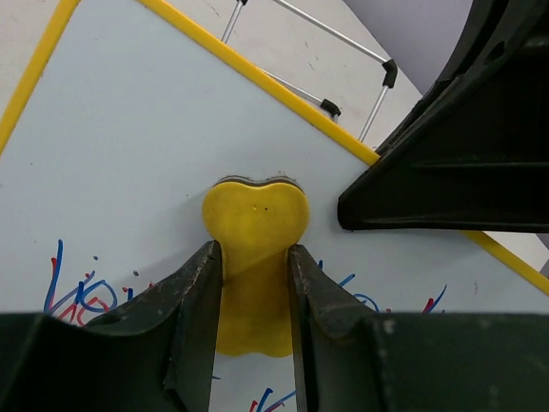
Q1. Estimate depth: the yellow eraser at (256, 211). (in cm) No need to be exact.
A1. Around 14 cm.

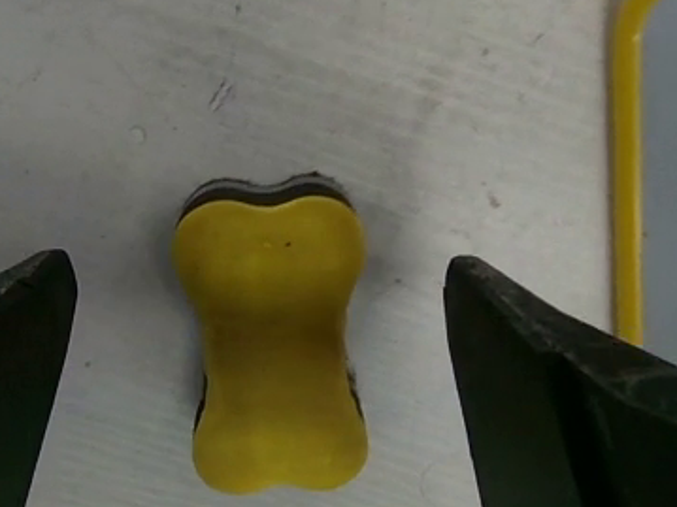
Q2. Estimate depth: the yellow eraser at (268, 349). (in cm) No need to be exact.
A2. Around 16 cm.

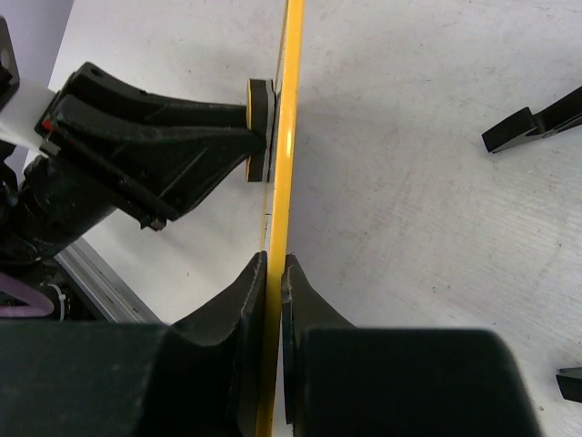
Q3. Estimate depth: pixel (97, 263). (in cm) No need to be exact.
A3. Around 48 cm.

